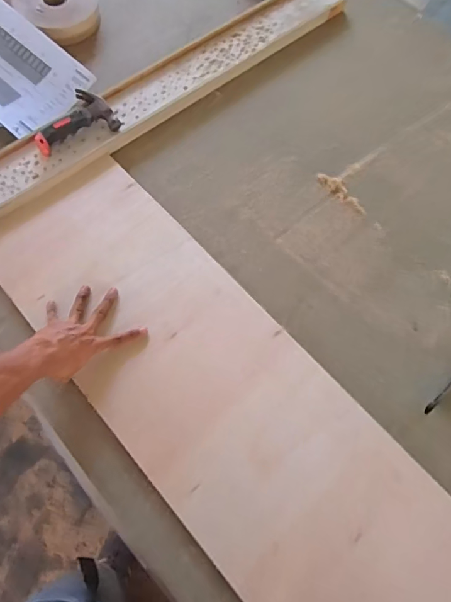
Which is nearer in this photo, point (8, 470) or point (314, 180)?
point (314, 180)

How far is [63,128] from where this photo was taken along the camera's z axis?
0.790m

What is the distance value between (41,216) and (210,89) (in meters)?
0.446

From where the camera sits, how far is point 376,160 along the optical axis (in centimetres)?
89.4

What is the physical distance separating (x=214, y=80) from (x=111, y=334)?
59.0 cm

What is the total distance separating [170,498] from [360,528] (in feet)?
0.845

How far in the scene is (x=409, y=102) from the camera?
0.953 meters

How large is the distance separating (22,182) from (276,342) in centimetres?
52.6

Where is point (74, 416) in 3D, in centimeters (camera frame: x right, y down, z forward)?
(-22.2, 16.8, 63.0)

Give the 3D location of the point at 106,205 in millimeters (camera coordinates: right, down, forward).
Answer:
(-214, -170, 773)

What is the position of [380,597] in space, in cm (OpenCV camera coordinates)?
(19.2, 37.7, 59.8)

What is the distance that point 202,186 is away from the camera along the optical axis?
831mm

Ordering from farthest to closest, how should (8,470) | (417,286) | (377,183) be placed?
1. (8,470)
2. (377,183)
3. (417,286)

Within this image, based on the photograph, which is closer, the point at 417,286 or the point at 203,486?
the point at 203,486

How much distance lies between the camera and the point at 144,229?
0.762 m

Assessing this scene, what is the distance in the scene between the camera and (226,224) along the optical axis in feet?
2.663

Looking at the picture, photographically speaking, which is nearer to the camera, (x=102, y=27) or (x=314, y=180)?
(x=314, y=180)

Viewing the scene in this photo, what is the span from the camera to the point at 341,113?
92.4 cm

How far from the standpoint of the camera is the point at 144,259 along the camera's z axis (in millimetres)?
745

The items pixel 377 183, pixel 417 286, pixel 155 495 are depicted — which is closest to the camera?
pixel 155 495

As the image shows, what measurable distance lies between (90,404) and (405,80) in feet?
2.963

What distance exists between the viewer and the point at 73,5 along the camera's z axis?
92.3cm

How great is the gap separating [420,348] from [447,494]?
211 millimetres
